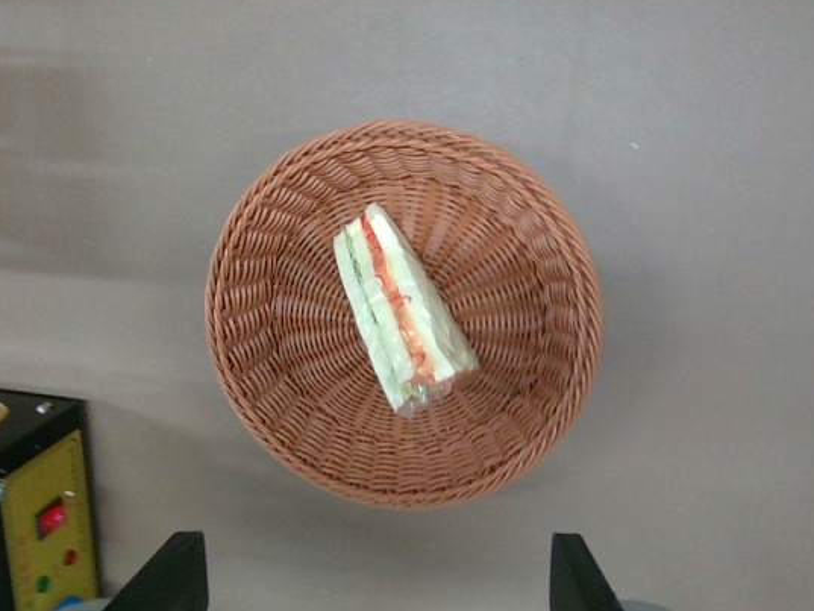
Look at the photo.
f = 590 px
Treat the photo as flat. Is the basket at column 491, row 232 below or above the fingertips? Above
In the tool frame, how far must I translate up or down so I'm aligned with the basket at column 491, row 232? Up by 9.5 cm
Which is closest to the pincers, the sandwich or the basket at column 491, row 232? The sandwich
